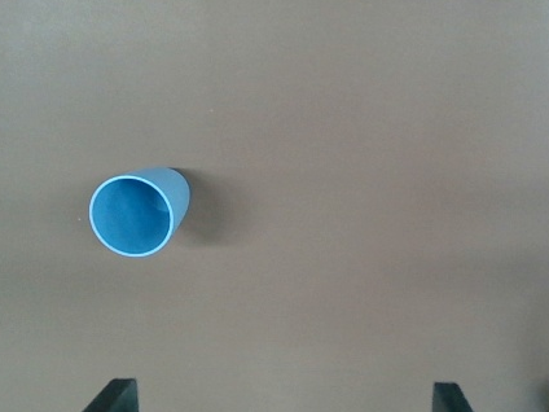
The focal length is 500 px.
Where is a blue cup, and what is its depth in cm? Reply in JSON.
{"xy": [140, 206], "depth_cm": 54.4}
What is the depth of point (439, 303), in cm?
59.6
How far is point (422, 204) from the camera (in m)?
0.563
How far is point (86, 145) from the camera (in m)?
0.551
